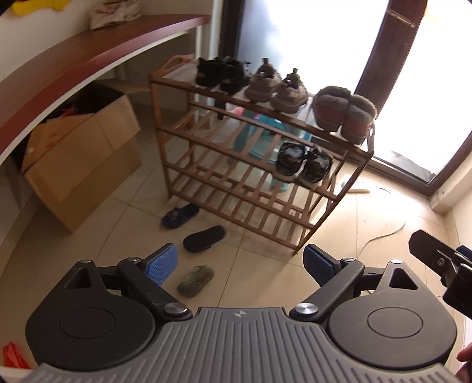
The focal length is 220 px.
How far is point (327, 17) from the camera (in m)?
0.86
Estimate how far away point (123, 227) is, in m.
1.00
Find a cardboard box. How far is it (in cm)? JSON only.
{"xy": [79, 157], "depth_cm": 73.7}
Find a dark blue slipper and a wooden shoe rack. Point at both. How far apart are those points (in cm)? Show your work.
Dark blue slipper: at (177, 216), depth ≈ 103.9 cm
Wooden shoe rack: at (214, 185), depth ≈ 91.5 cm
Gap across the image ≈ 24.1 cm
Depth gap = 103.9 - 91.5 = 12.4 cm
Distance = √(gap across the image² + depth gap²) = √(24.1² + 12.4²) = 27.1 cm
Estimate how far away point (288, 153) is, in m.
0.68
